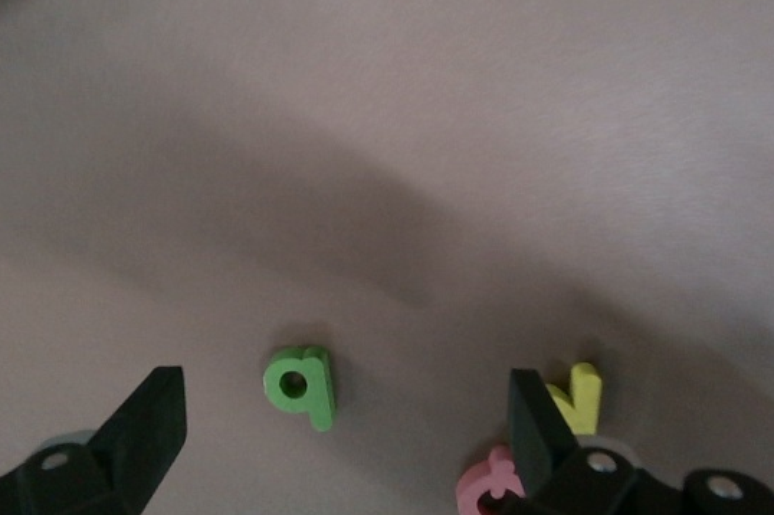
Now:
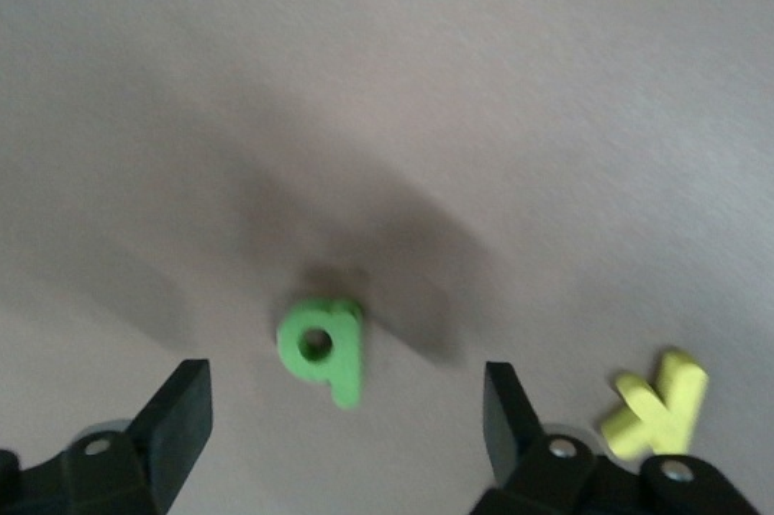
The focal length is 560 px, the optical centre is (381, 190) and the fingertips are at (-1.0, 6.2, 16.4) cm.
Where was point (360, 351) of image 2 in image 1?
[329, 386]
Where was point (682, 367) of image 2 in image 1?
[581, 374]
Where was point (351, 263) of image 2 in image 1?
[316, 319]
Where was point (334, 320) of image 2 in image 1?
[305, 363]
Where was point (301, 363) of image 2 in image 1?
[283, 399]
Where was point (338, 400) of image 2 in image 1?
[316, 426]
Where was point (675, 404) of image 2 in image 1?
[579, 404]
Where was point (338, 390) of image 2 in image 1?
[315, 418]
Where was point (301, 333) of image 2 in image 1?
[281, 376]
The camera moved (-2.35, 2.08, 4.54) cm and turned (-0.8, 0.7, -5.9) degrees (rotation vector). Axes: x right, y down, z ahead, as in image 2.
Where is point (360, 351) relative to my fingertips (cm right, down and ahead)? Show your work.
Match in image 1: (329, 386)
Lens distortion: small
Corrected for the turn = (329, 386) rotated by (0.8, -0.7, 5.9) degrees = (303, 371)
Disparity in x = 303 - 360 = -57 px
Pixels from centre = 303 - 381 = -78 px
Depth = (focal length * move right - pixels from centre * move ahead) / disparity = (560 * (-2.35) - (-78) * 4.54) / (-57) = (-1316 - (-354.12)) / (-57) = -961.88 / (-57) = 16.9 cm
Right of the camera = (x - centre x) * depth / focal length = (360 - 381) * 16.9 / 560 = -0.6 cm
Down from the camera = (y - centre y) * depth / focal length = (351 - 190) * 16.9 / 560 = 4.9 cm
From the fingertips = (right, down, depth) - fingertips = (-0.6, 4.9, 16.9) - (-1.0, 6.2, 16.4) = (0.4, -1.3, 0.5) cm
Would the fingertips close on that exact spot? maybe
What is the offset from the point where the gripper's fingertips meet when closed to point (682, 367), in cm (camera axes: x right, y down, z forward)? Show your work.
Match in image 1: (581, 374)
Lens distortion: small
Corrected for the turn = (581, 374) rotated by (0.8, -0.7, 5.9) degrees = (553, 384)
Disparity in x = 553 - 682 = -129 px
Pixels from centre = 553 - 381 = 172 px
Depth = (focal length * move right - pixels from centre * move ahead) / disparity = (560 * (-2.35) - 172 * 4.54) / (-129) = (-1316 - 780.88) / (-129) = -2096.88 / (-129) = 16.3 cm
Right of the camera = (x - centre x) * depth / focal length = (682 - 381) * 16.3 / 560 = 8.8 cm
Down from the camera = (y - centre y) * depth / focal length = (367 - 190) * 16.3 / 560 = 5.2 cm
From the fingertips = (right, down, depth) - fingertips = (8.8, 5.2, 16.3) - (-1.0, 6.2, 16.4) = (9.8, -1.0, -0.1) cm
Would the fingertips close on that exact spot? no
